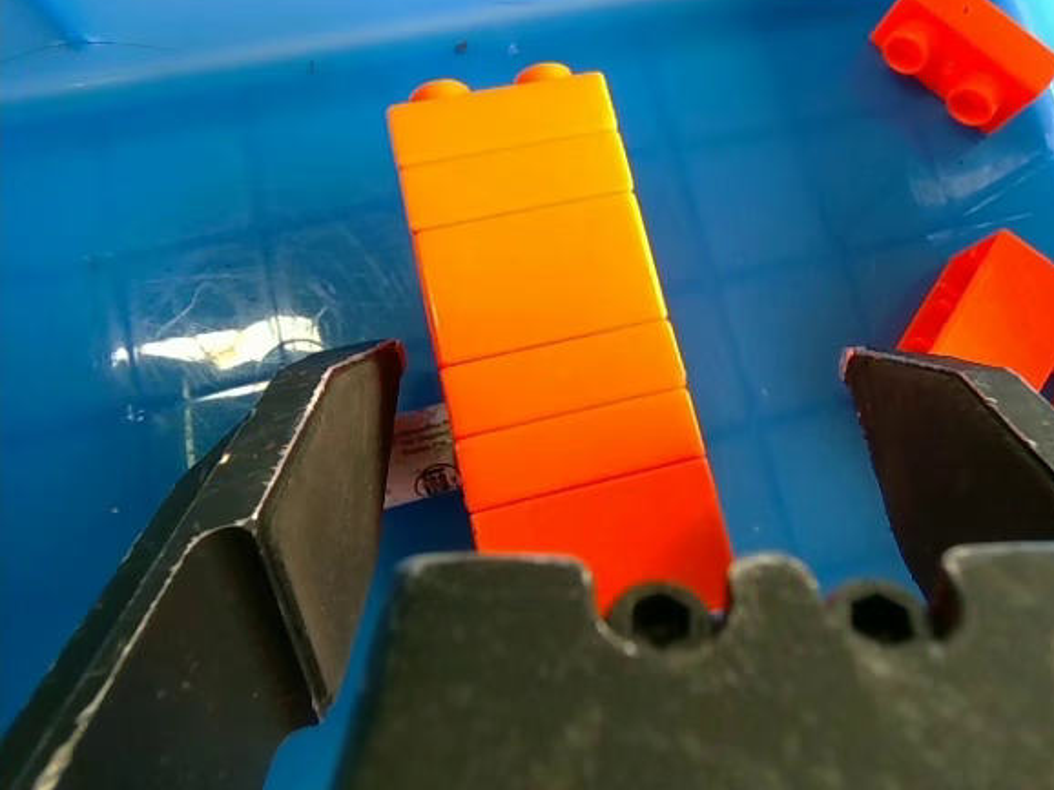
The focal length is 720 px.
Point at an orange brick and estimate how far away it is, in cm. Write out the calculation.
Location: (544, 457)
Edges: (461, 477), (695, 419)
Apparent size = √((695 − 461)² + (477 − 419)²) = 241 px
Physical size ≈ 3.1 cm
Distance from the camera = focal length × physical size ÷ apparent size = 720 × 3.1 ÷ 241 = 9.3 cm
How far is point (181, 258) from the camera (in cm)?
12.5
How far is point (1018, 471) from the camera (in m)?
0.068
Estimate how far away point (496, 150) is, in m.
0.102
